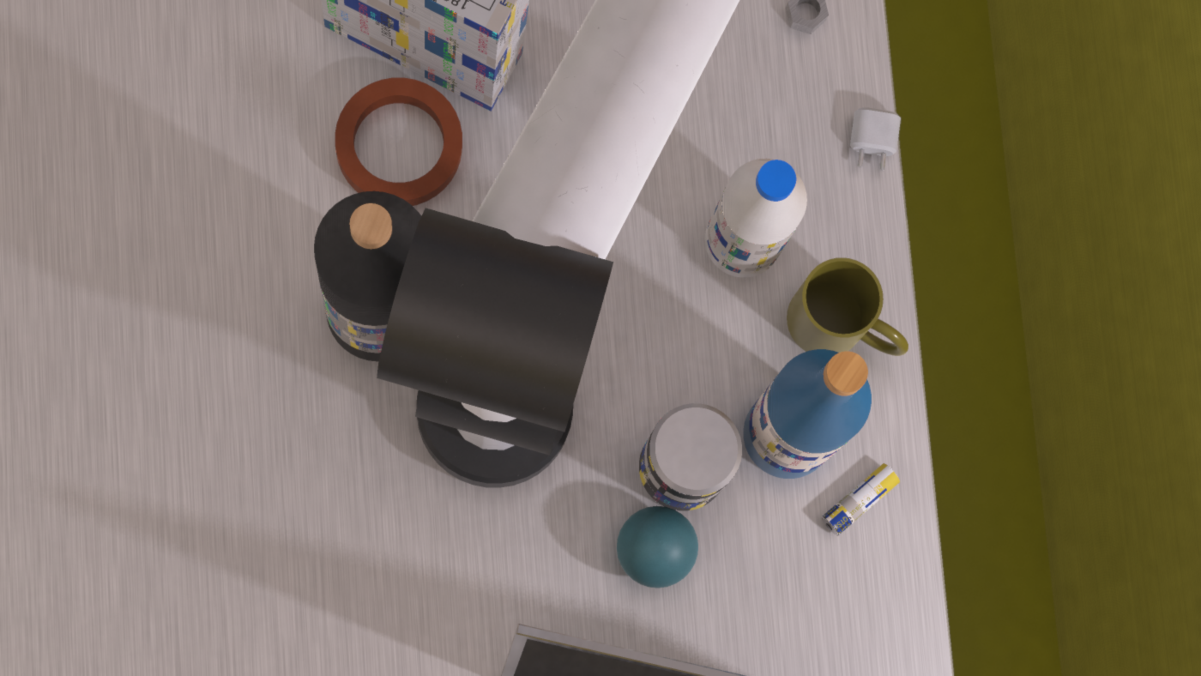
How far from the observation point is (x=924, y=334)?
10.114ft

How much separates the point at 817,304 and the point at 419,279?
84.0 centimetres

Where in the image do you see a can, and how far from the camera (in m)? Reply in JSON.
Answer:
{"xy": [690, 456], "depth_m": 1.970}

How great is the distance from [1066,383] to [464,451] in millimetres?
1094

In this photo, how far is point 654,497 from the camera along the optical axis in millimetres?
2059

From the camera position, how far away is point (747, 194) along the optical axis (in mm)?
1947

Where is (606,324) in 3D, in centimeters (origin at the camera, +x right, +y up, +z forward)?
(0.5, 1.1, 209.8)

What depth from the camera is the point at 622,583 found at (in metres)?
2.06

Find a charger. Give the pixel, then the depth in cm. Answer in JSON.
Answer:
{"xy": [875, 134], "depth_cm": 212.0}

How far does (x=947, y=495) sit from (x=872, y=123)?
101.7cm

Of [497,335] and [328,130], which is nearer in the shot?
[497,335]

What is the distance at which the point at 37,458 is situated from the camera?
2.04 metres

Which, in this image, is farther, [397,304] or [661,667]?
[661,667]

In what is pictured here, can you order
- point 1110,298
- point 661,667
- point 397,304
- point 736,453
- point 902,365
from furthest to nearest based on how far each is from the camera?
point 1110,298
point 902,365
point 736,453
point 661,667
point 397,304

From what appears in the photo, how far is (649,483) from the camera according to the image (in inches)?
79.94

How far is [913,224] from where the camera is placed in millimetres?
3109

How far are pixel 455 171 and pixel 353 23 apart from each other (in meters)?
0.15

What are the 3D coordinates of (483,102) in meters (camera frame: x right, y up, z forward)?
(-0.099, 0.200, 2.111)

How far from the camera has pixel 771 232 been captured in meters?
1.97
